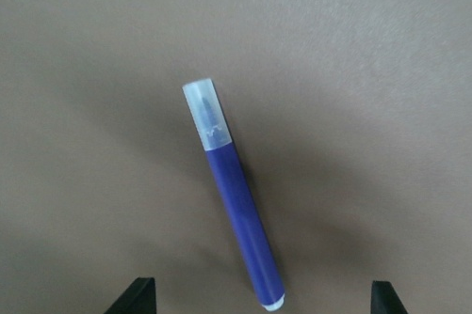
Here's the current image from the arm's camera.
How wide does the purple pen located at (x=200, y=92) measure?
Answer: 14 millimeters.
please estimate depth for the purple pen located at (x=200, y=92)
[A] 391 millimeters [B] 189 millimeters
Answer: [B] 189 millimeters
What's the span of the purple pen located at (x=200, y=92) along its longest direction?
[A] 133 millimeters [B] 288 millimeters [C] 62 millimeters [D] 28 millimeters
Answer: [A] 133 millimeters
